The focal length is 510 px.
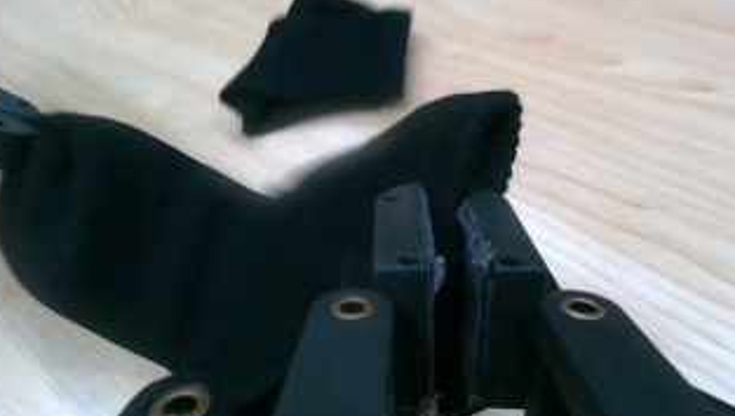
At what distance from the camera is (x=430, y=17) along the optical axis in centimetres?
33.4

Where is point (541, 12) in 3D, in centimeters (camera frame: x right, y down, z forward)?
(11.2, -12.5, 32.3)

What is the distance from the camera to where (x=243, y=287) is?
0.657ft

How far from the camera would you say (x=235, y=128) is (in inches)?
11.54

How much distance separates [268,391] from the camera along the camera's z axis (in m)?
0.064

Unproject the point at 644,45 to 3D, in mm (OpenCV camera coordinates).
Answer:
(162, -95, 291)

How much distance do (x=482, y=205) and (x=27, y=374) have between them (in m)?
0.216

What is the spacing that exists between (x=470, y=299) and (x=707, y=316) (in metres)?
0.161

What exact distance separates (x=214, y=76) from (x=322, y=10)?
3.15 inches

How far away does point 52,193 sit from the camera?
203mm

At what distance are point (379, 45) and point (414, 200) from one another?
0.212m

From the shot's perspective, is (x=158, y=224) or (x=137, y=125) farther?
(x=137, y=125)

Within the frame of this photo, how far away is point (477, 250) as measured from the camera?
0.272 feet

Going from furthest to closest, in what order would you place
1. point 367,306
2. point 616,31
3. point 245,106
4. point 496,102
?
point 616,31 → point 245,106 → point 496,102 → point 367,306

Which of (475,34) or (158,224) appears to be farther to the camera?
(475,34)

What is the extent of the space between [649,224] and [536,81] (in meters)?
0.106

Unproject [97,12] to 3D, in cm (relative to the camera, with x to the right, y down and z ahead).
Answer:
(-20.5, -14.8, 39.2)

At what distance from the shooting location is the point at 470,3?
1.111 feet

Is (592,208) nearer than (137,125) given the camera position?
Yes

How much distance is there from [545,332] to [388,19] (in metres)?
0.266

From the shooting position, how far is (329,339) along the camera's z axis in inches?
2.60

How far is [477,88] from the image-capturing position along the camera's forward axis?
11.30 inches

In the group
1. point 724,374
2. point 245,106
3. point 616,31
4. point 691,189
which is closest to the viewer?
point 724,374
